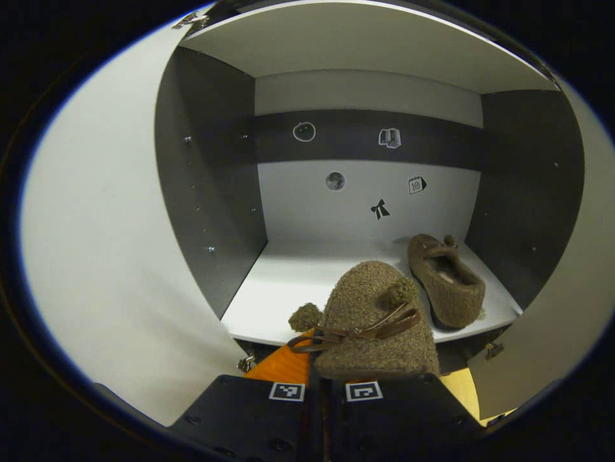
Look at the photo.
Input: Depth estimate for the shoe cabinet at pixel <204, 192>, please.
(1) 15.9 inches (2) 9.3 inches
Output: 2
Input: Check whether the distance from the camera to the fuzzy brown shoe at pixel <372, 321> is below 9 inches.
(1) Yes (2) No
Output: 1
Input: Determine whether the point at <330, 235> is located at a distance greater than 10 inches from the camera.
(1) Yes (2) No
Output: 1
Input: The point at <314, 127> or the point at <229, 352>: which one is farther away from the camera?
(1) the point at <229, 352> (2) the point at <314, 127>
Output: 2
Input: For this image, is the point at <482, 326> less than 16 inches away from the camera?
(1) Yes (2) No
Output: 1
Input: In terms of distance from the camera, by what margin does the point at <278, 170> exceed the point at <271, 328>?
(1) 6.0 inches (2) 3.0 inches
Output: 1
Input: Distance of the point at <246, 122> from the lens?
(1) 6.5 inches (2) 3.4 inches (3) 12.6 inches
Output: 3
